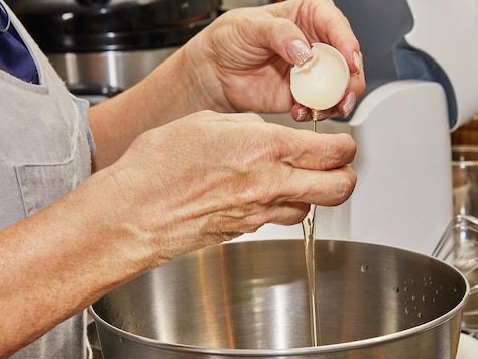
1. What is the length of the bowl rim at column 293, row 349 at its widest or tallest, whichever is longer (cm)? Round it. Tell me briefly.
around 22 cm
2. I'd like the distance from the camera to the bowl rim at column 293, row 349. Report lengths in cm. Round it. Tell me briefly.
Roughly 80 cm.
